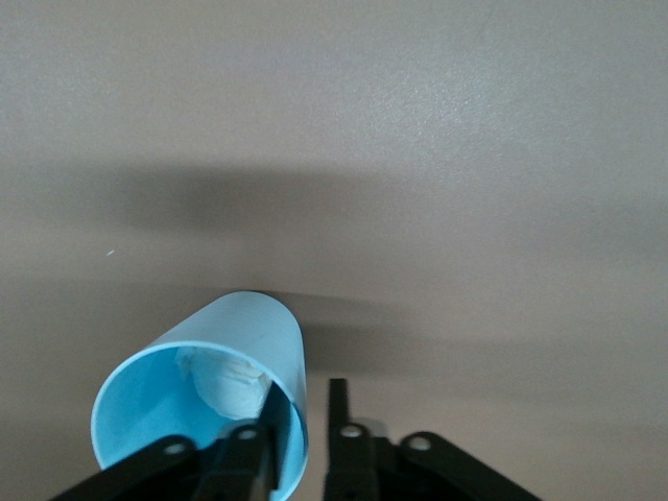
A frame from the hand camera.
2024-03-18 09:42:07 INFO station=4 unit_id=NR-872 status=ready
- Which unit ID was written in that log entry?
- The unit ID in the log entry is NR-872.
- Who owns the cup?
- The photo can't tell me that.
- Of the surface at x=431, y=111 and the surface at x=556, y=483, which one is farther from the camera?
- the surface at x=556, y=483
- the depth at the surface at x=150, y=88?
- 18.8 cm
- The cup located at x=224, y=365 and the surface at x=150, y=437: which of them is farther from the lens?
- the cup located at x=224, y=365
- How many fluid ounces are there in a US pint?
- There are 16 US fluid ounces in a US pint.
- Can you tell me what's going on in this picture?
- A light blue cup with something whitish inside lies tipped on a plain greyish surface, with one of the gripper's two black fingers reaching into its opening.
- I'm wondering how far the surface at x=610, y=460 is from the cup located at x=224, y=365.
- 22.7 cm
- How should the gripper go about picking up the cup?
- Pinch its wall gently between the two fingers, and keep the opening from tipping down so the contents stay inside.
